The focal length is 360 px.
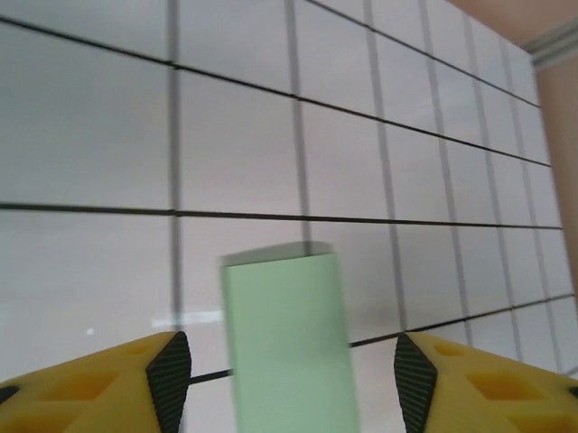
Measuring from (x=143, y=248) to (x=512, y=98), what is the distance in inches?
22.27

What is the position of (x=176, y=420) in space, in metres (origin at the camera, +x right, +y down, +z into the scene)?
(-0.027, 0.050, 0.087)

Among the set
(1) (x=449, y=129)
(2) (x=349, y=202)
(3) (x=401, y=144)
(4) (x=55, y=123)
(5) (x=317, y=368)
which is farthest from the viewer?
(1) (x=449, y=129)

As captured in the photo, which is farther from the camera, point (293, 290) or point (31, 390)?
point (293, 290)

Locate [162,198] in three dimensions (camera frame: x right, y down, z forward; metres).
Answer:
(-0.076, -0.012, 0.218)

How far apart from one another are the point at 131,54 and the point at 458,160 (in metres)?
0.356

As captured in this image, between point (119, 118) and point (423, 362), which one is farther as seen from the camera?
point (119, 118)

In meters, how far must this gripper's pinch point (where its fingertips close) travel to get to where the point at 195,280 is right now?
0.140

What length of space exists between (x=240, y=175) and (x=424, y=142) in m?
0.227

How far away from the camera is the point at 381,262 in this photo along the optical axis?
12.35 inches

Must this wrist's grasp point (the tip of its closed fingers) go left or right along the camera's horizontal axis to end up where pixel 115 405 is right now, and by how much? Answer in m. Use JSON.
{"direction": "left", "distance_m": 0.030}

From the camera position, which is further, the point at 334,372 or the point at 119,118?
the point at 334,372

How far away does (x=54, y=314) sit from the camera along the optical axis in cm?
17.8

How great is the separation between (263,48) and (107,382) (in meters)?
0.269

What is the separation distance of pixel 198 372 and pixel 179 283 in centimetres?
5.4

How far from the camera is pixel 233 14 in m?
0.270

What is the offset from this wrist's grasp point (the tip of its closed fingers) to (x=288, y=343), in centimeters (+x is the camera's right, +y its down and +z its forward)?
(-0.1, 5.3, 15.6)

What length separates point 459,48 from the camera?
462 mm

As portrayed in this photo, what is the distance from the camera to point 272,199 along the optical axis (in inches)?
10.30

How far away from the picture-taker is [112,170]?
205mm

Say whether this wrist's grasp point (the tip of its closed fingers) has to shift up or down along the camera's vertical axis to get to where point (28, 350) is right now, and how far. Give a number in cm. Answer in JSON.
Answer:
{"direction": "down", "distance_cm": 2.9}

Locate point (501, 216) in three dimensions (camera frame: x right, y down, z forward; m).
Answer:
(0.272, -0.003, 0.450)

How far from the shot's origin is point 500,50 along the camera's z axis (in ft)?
1.750

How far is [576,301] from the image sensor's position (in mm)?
533

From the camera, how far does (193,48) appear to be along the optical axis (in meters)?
0.247

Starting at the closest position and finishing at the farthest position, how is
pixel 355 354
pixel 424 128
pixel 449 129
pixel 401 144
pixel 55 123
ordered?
1. pixel 55 123
2. pixel 355 354
3. pixel 401 144
4. pixel 424 128
5. pixel 449 129

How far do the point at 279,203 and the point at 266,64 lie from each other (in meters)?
0.112
